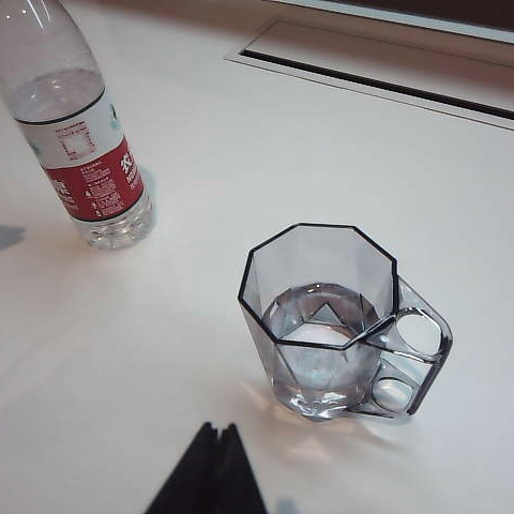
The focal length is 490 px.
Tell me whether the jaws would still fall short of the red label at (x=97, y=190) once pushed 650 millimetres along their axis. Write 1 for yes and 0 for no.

0

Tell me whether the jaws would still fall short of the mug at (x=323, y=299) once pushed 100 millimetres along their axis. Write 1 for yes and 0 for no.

1

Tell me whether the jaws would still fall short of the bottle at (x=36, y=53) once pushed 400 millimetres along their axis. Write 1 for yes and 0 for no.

0

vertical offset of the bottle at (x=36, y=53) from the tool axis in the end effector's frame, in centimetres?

Up: 3.3 centimetres.

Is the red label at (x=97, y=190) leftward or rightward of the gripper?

Left.

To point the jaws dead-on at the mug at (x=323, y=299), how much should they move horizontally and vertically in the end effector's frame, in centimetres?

Right: 4.0 centimetres, down: 10.1 centimetres.

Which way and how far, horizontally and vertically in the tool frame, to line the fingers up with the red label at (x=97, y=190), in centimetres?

Left: 12.1 centimetres, down: 6.4 centimetres.

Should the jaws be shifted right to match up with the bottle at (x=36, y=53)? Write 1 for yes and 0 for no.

0

